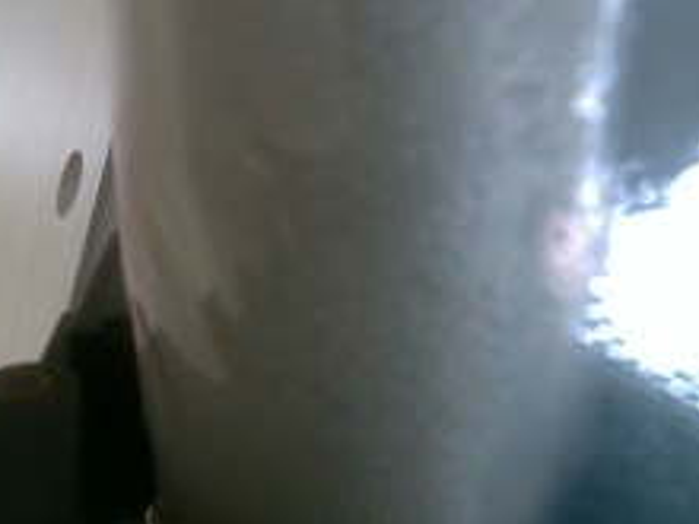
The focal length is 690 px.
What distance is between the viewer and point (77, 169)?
49.0 centimetres

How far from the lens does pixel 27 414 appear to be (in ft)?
0.212

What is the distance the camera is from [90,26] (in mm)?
421

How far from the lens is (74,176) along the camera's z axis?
481 millimetres

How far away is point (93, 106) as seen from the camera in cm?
47.9

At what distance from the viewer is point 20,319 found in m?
0.454
